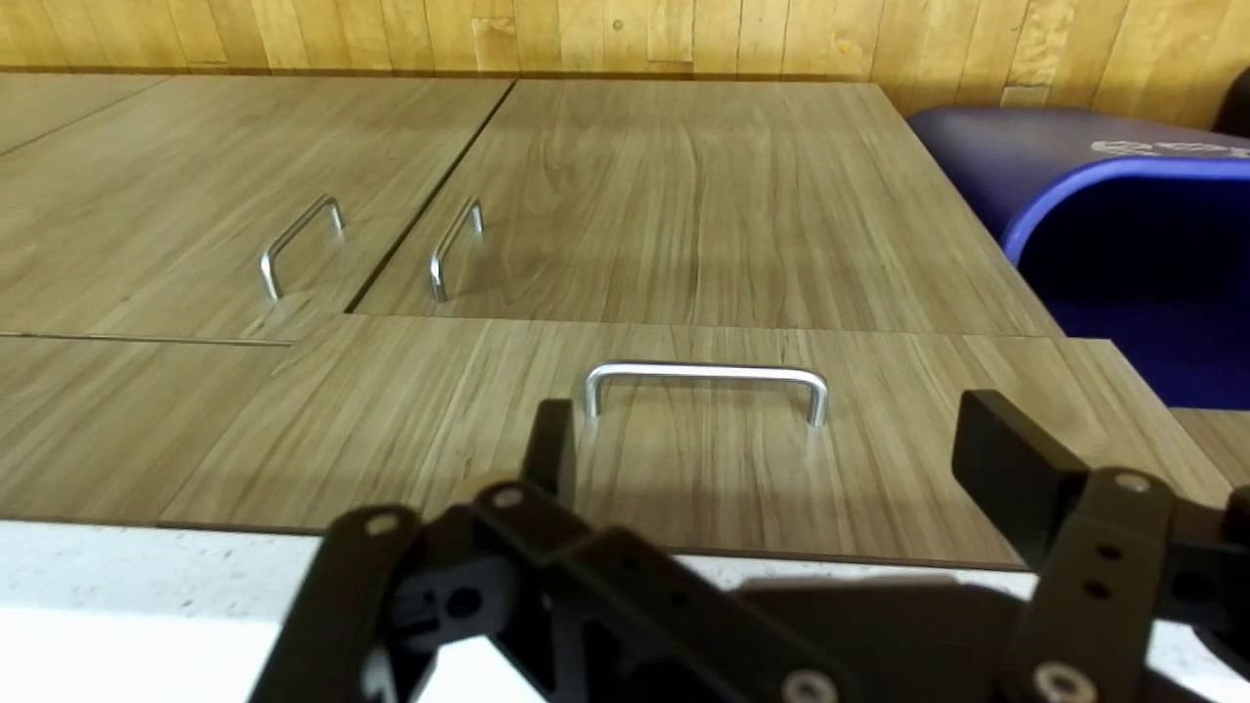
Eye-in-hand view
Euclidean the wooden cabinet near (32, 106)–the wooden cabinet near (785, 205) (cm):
84.3
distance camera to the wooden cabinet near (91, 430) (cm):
35.7
